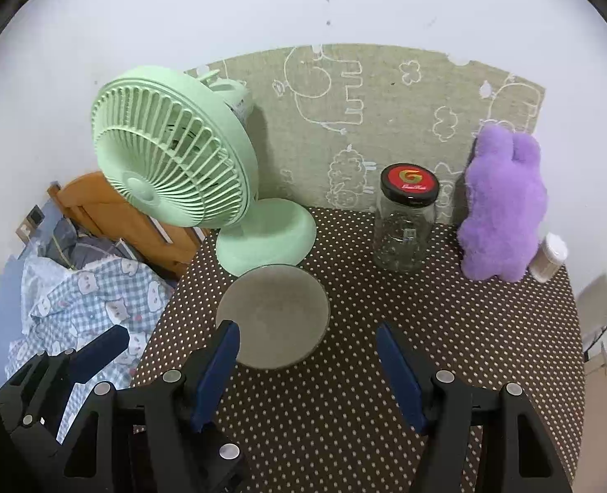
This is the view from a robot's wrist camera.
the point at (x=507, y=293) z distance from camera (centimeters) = 29.0
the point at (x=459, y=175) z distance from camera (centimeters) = 32.9
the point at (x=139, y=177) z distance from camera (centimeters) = 19.5
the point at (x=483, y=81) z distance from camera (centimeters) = 21.0
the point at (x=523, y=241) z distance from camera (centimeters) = 24.5
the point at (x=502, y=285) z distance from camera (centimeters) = 30.0
